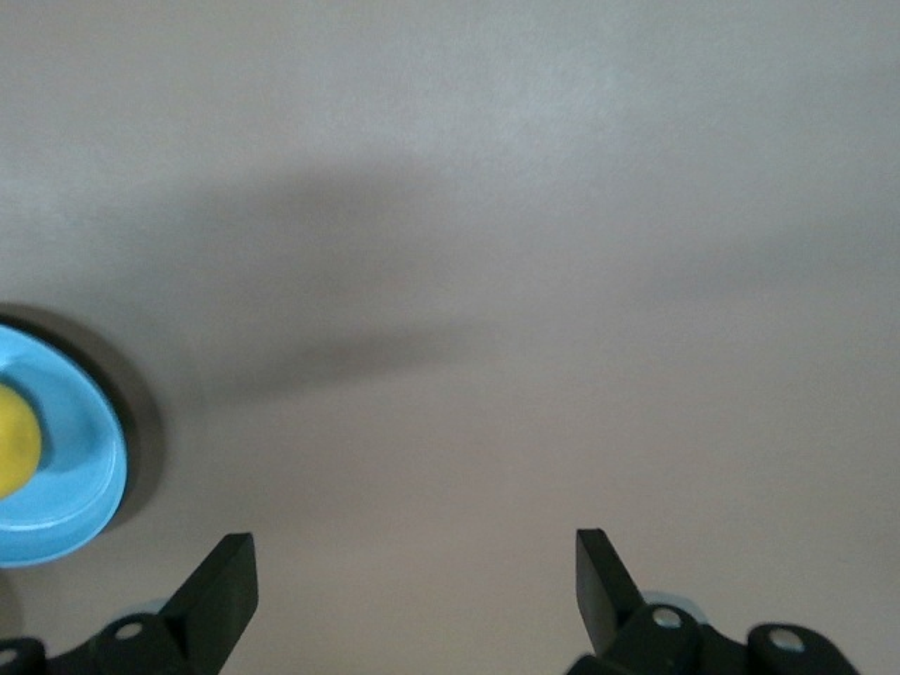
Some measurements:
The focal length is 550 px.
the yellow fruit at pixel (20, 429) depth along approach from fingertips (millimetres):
204
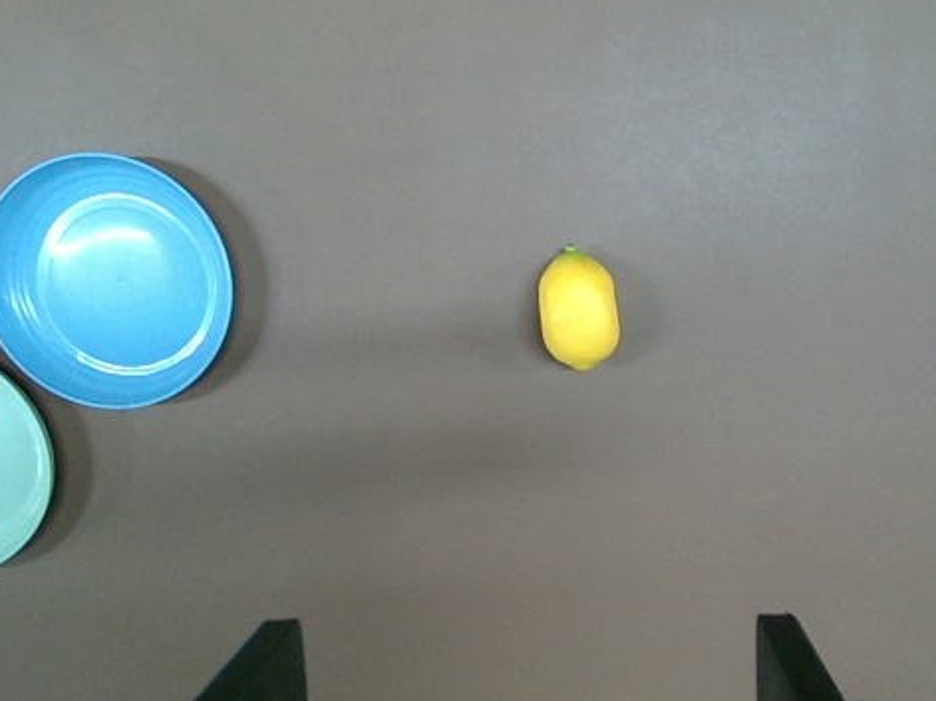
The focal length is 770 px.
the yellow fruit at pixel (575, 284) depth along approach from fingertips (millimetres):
401
